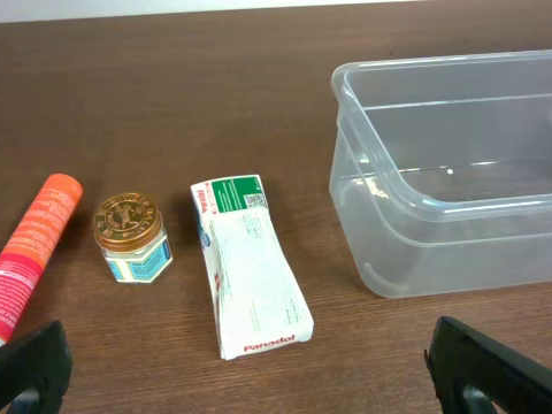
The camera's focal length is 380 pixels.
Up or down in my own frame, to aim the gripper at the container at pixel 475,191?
Go down.

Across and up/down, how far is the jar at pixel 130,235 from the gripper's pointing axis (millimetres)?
Move the gripper 70 millimetres left and 37 millimetres down.

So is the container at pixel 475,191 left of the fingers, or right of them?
Right, judging by the image.

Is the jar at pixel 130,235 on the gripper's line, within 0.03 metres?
No

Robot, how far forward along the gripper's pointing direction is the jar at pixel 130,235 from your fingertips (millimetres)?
Looks like 116 millimetres.

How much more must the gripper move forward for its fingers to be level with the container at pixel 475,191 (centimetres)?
21.1 centimetres or so.

